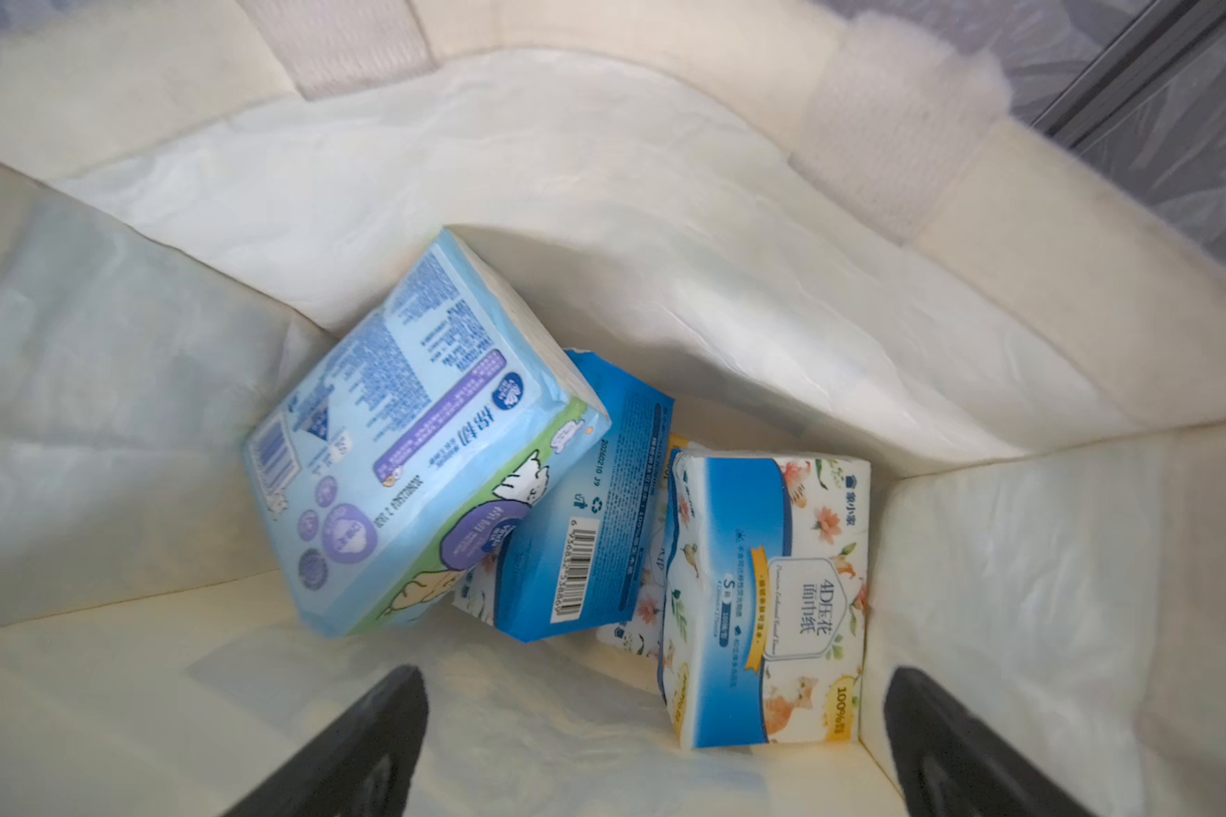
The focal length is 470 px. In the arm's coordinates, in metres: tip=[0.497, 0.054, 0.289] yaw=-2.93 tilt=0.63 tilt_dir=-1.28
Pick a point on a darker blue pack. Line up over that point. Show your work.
Darker blue pack: at (578, 520)
Spot straight below the gripper: (671, 572)
Error right in the picture ≈ -0.044 m
Error up in the picture ≈ 0.027 m
Picture right, in the arm's axes = (cos(yaw), sin(yaw)) = (cos(-2.93), sin(-2.93)) = (-0.978, -0.210)
Picture up, in the arm's axes = (-sin(yaw), cos(yaw)) = (0.210, -0.978)
Move = error right × picture right + error up × picture up = -0.044 × (-0.978, -0.210) + 0.027 × (0.210, -0.978) = (0.049, -0.017) m
Goal = tip + move = (0.497, 0.054) + (0.049, -0.017) = (0.546, 0.037) m
Distance to move = √(0.049² + (-0.017)²) = 0.052 m
Lined up already (within 0.02 m)? 0.052 ≥ 0.02, so no
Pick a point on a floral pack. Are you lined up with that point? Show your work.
Floral pack: at (765, 599)
Spot straight below the gripper: (671, 572)
Error right in the picture ≈ 0.045 m
Error up in the picture ≈ -0.007 m
Picture right, in the arm's axes = (cos(yaw), sin(yaw)) = (cos(-2.93), sin(-2.93)) = (-0.978, -0.210)
Picture up, in the arm's axes = (-sin(yaw), cos(yaw)) = (0.210, -0.978)
Move = error right × picture right + error up × picture up = 0.045 × (-0.978, -0.210) + (-0.007) × (0.210, -0.978) = (-0.045, -0.003) m
Goal = tip + move = (0.497, 0.054) + (-0.045, -0.003) = (0.452, 0.051) m
Distance to move = √((-0.045)² + (-0.003)²) = 0.045 m
Lined up (within 0.02 m)? 0.045 ≥ 0.02, so no
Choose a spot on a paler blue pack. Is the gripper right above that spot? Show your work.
Paler blue pack: at (425, 446)
Spot straight below the gripper: (671, 572)
Error right in the picture ≈ -0.092 m
Error up in the picture ≈ 0.054 m
Picture right, in the arm's axes = (cos(yaw), sin(yaw)) = (cos(-2.93), sin(-2.93)) = (-0.978, -0.210)
Picture up, in the arm's axes = (-sin(yaw), cos(yaw)) = (0.210, -0.978)
Move = error right × picture right + error up × picture up = -0.092 × (-0.978, -0.210) + 0.054 × (0.210, -0.978) = (0.101, -0.033) m
Goal = tip + move = (0.497, 0.054) + (0.101, -0.033) = (0.598, 0.021) m
Distance to move = √(0.101² + (-0.033)²) = 0.106 m
Lined up (within 0.02 m)? 0.106 ≥ 0.02, so no
